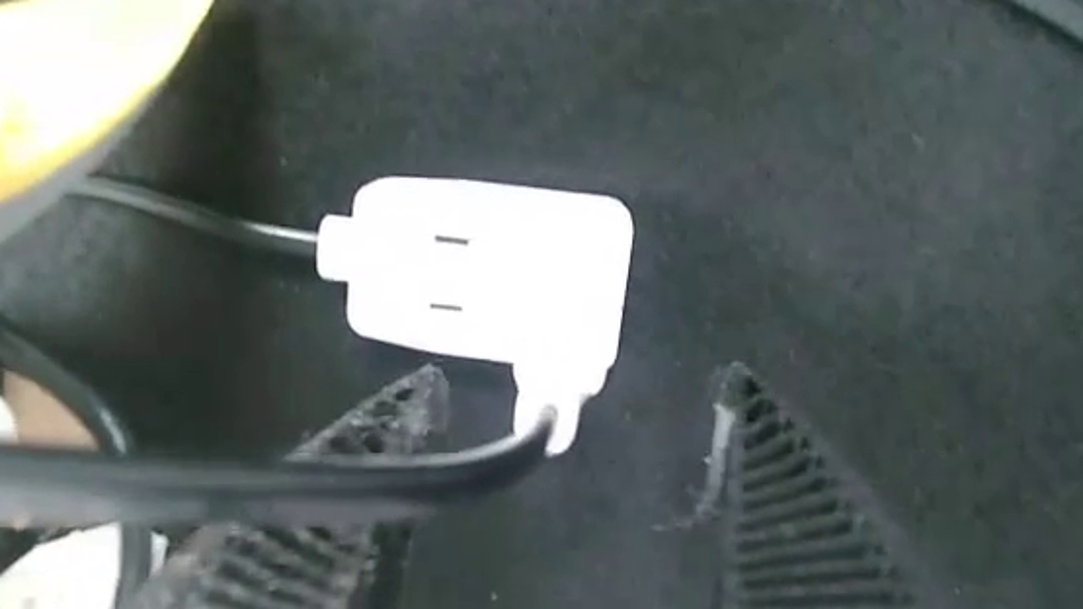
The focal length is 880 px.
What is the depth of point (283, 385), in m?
0.18
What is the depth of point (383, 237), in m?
0.16
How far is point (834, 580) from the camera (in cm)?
8.9
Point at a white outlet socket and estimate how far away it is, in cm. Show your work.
Pixel: (484, 274)
Edge pixels: (347, 296), (620, 330)
Size in the image = sqrt((620 - 347)**2 + (330 - 296)**2) = 275 px
True size ~ 5.0 cm
Distance from the camera = focal length * true size / size in the image = 880 * 5.0 / 275 = 16.0 cm
